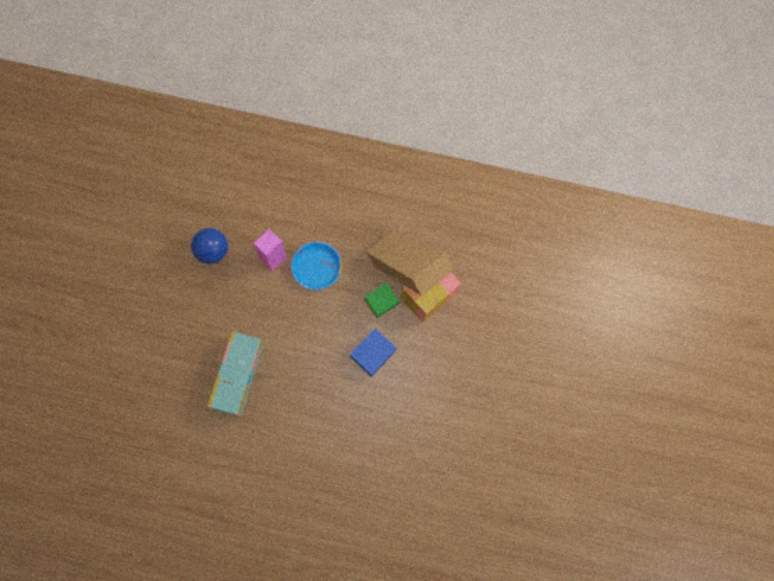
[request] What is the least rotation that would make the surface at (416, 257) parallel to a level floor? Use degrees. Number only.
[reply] 41
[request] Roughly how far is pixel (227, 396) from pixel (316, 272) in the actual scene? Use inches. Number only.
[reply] 9.2
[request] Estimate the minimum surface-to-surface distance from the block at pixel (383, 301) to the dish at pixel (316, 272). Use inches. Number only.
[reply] 2.0
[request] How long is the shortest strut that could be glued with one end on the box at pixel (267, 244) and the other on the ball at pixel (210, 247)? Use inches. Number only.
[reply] 1.9
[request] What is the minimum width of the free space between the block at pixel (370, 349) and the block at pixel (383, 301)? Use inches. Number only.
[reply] 0.8
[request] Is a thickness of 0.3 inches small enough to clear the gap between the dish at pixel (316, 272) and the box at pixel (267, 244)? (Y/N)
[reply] Y
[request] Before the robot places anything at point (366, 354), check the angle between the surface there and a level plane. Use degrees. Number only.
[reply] 1
